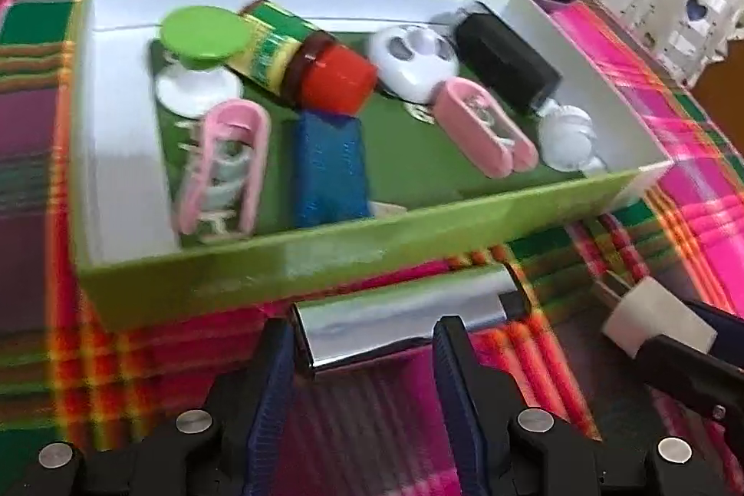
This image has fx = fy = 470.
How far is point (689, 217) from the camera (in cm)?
23.1
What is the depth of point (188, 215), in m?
0.128
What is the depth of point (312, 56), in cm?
16.1
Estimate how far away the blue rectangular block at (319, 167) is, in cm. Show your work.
True size ≈ 2.4 cm
Opposite edges: (294, 170), (365, 163)
Size in the image = √((365 - 294)² + (170 - 163)²) = 71 px
Depth = focal length × true size / size in the image = 470 × 2.4 / 71 = 15.9 cm
